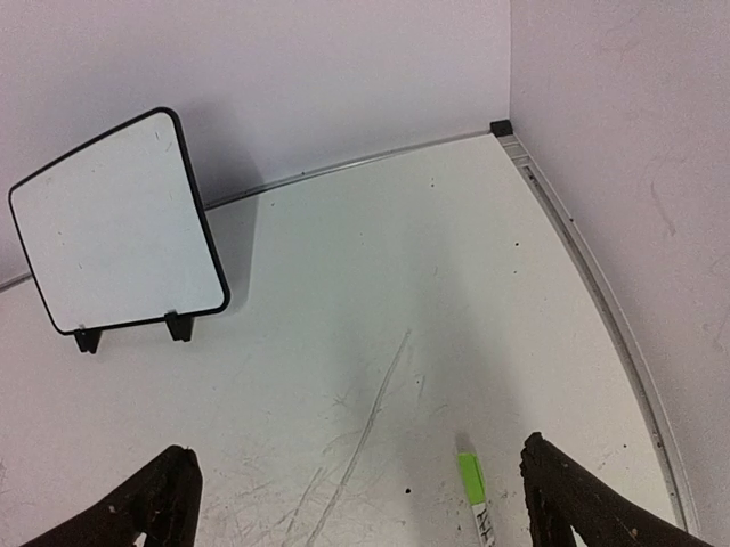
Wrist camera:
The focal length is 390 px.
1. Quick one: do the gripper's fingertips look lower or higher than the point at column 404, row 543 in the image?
higher
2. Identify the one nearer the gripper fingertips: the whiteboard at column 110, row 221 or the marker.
the marker
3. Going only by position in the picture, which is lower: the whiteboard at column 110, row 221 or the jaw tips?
the jaw tips
